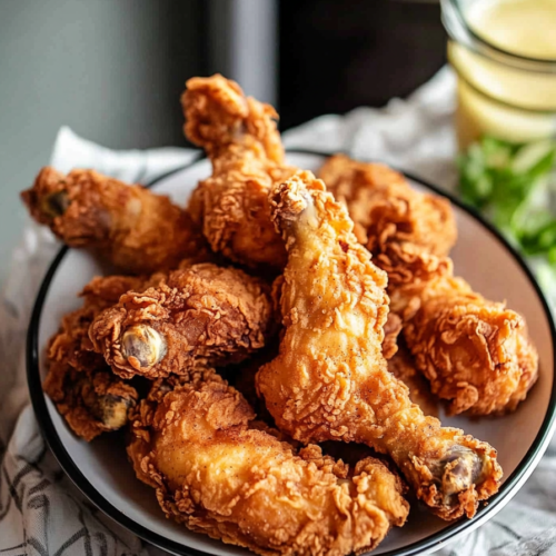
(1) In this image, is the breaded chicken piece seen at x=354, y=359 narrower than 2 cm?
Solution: no
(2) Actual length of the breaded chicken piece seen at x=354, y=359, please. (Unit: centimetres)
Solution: 13.0 cm
